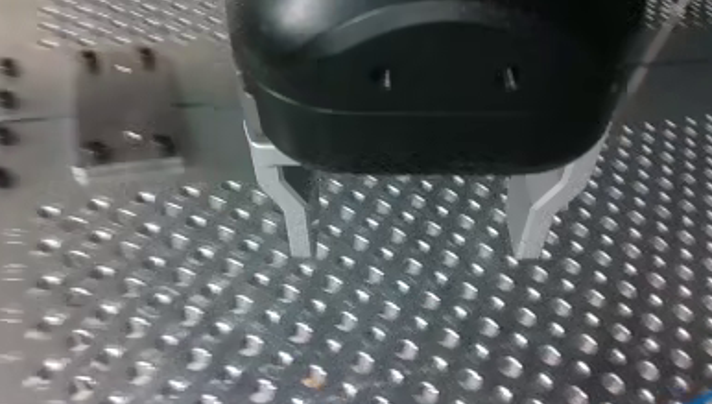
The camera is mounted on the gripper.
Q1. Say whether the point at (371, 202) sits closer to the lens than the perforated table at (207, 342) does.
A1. no

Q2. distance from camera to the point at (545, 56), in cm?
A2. 7.5cm

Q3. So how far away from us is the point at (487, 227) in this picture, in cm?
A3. 28.9cm

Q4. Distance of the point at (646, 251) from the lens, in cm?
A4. 29.2cm

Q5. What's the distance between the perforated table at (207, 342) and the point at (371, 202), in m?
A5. 0.110m

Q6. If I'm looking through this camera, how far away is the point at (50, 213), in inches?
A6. 10.1in

